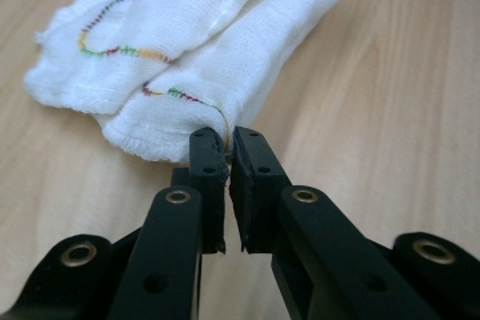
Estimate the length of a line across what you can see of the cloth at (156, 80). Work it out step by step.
Physical size: about 13.1 cm
Endpoints: (26, 80), (275, 80)
Apparent size = 275 - 26 = 249 px
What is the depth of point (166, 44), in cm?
12.5
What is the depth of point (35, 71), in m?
0.155
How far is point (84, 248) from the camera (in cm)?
6.3
